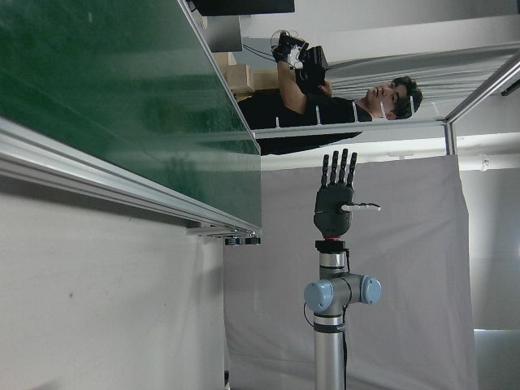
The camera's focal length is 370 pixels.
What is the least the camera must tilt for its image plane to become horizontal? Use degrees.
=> 83 degrees
